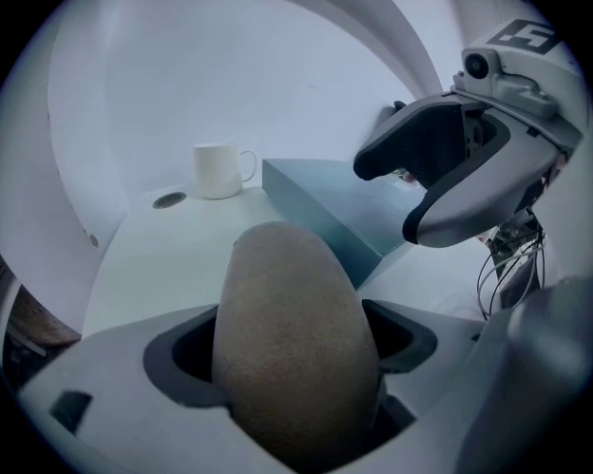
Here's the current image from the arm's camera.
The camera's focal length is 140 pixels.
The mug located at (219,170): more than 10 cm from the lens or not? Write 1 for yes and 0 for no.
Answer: 1
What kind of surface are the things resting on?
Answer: A smooth white tabletop
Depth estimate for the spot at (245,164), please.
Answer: 40.1 cm.
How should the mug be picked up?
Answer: Grip it gently by its handle or around its body, keeping it upright.
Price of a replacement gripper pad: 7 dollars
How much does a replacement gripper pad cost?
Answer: 7 dollars
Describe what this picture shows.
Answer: A robot gripper holds a large brownish, rounded object over a white surface with a mug and a blue-grey box, while another gripper hovers on the right.
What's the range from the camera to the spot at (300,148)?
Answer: 46.4 cm.
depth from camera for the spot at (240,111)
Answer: 29.6 cm.
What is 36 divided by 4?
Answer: 9
